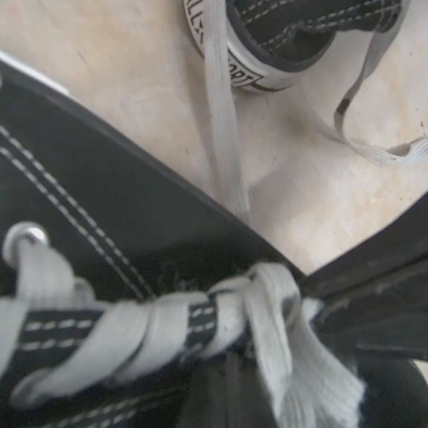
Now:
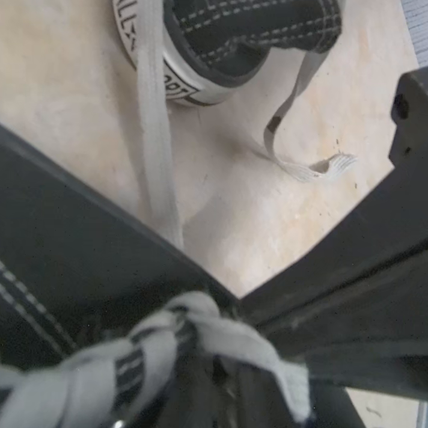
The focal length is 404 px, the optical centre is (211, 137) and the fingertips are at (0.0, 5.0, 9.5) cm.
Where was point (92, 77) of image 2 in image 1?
[167, 70]
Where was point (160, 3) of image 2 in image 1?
out of view
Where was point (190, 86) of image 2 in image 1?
[254, 73]
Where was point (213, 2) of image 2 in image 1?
out of view
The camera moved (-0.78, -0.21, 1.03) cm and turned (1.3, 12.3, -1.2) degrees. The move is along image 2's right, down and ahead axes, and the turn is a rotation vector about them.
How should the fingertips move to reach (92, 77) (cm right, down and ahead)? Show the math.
In image 1: (167, 70)
Lens distortion: small, but non-square pixels can throw off triangulation
Depth by eye ≈ 12.3 cm
Right of the camera = (x − centre x) × depth ÷ focal length = (92 − 211) × 12.3 ÷ 404 = -3.6 cm
Down from the camera = (y − centre y) × depth ÷ focal length = (77 − 137) × 12.3 ÷ 404 = -1.8 cm
From the fingertips = (right, down, depth) − fingertips = (-3.6, -1.8, 12.3) − (0.0, 5.0, 9.5) = (-3.6, -6.8, 2.8) cm
Between the fingers? no
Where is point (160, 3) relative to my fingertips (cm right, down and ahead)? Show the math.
In image 1: out of view, so can't triangulate
Depth by eye ≈ 10.9 cm
Right of the camera ≈ -1.4 cm
Down from the camera ≈ -3.4 cm
From the fingertips = (right, down, depth) − fingertips = (-1.4, -3.4, 10.9) − (0.0, 5.0, 9.5) = (-1.4, -8.4, 1.4) cm
Between the fingers? no
